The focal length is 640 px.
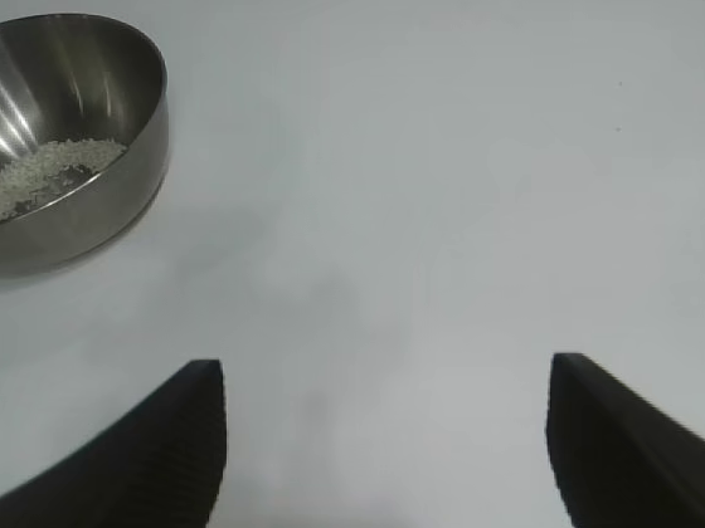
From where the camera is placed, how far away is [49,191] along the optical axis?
16.00 inches

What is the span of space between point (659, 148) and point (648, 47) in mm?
122

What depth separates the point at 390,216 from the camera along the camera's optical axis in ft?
1.253

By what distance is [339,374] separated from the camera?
31.5cm

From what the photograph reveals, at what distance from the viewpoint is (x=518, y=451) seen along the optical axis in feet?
0.943

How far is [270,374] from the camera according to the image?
31.7 cm

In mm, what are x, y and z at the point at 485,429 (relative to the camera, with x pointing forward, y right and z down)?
(295, 60, 75)

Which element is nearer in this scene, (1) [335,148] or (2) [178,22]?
(1) [335,148]

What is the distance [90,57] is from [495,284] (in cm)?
29.0

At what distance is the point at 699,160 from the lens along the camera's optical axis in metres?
0.403

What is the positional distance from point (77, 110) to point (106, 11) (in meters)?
0.161

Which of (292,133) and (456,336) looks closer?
(456,336)

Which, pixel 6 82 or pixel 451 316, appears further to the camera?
pixel 6 82

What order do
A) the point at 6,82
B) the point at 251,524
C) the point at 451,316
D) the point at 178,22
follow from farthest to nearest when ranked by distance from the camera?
1. the point at 178,22
2. the point at 6,82
3. the point at 451,316
4. the point at 251,524

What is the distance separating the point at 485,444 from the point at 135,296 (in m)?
0.196

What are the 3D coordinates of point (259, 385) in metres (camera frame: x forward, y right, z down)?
(0.313, -0.044, 0.058)

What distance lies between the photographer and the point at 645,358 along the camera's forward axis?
314 millimetres

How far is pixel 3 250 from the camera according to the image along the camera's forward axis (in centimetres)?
31.4

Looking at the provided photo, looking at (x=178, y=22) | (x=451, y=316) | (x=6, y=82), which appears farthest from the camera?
(x=178, y=22)

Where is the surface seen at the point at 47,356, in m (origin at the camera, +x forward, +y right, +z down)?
(0.329, -0.150, 0.045)

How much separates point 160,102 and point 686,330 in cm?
29.4

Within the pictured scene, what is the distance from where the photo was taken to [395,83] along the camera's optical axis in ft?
1.538

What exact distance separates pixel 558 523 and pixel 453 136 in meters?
0.250
